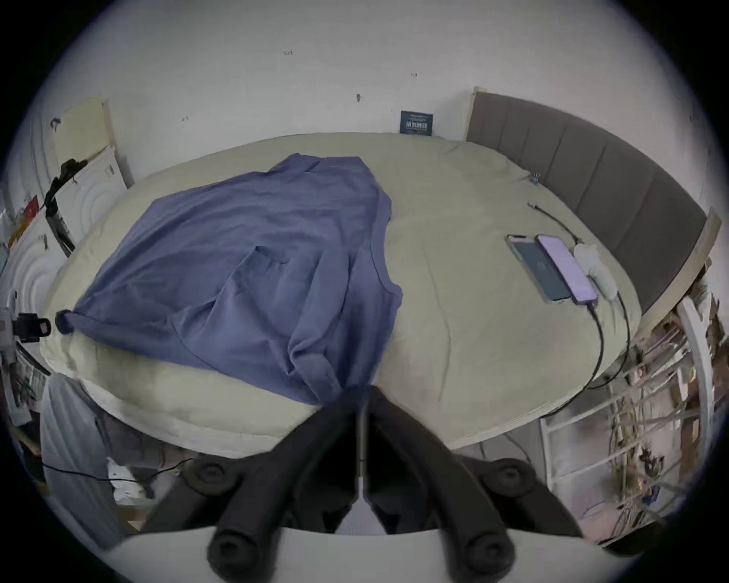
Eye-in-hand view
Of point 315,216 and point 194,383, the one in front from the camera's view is point 194,383.
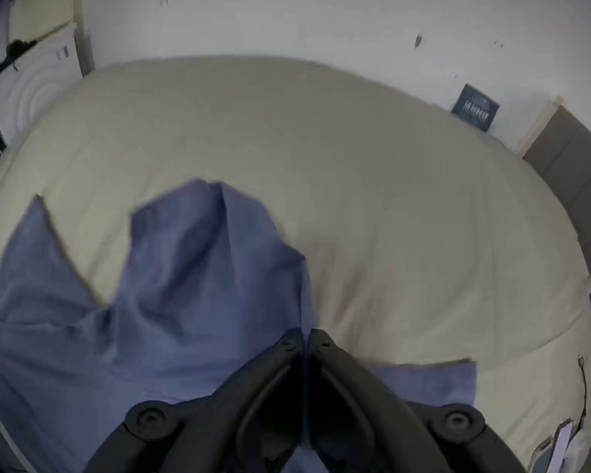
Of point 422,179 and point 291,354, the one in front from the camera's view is point 291,354.
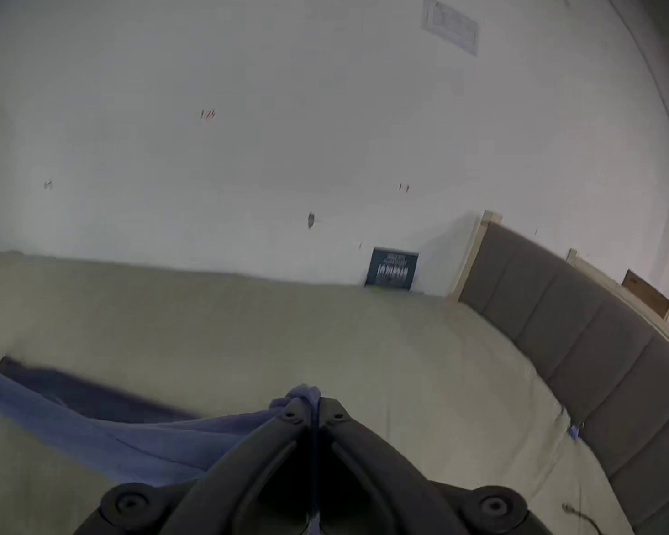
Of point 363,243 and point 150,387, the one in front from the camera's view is point 150,387.
